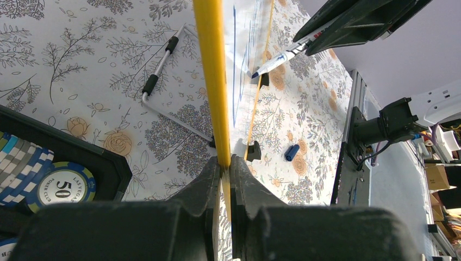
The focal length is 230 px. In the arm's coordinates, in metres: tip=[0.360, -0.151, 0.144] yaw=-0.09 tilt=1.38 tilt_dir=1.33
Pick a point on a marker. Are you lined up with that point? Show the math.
Marker: at (298, 46)
Spot straight below the gripper: (152, 194)
Gap right in the image ≈ 0.053 m
Gap up in the image ≈ 0.107 m
Image right, in the arm's axes = (cos(yaw), sin(yaw)) = (cos(-0.09), sin(-0.09)) = (0.996, -0.090)
Image up, in the arm's axes = (-sin(yaw), cos(yaw)) = (0.090, 0.996)
Move = gap right × image right + gap up × image up = 0.053 × (0.996, -0.090) + 0.107 × (0.090, 0.996) = (0.062, 0.102) m
Goal = tip + move = (0.360, -0.151) + (0.062, 0.102) = (0.422, -0.049) m
Length of the move = √(0.062² + 0.102²) = 0.119 m
Lined up (within 0.02 m)? 0.119 ≥ 0.02, so no
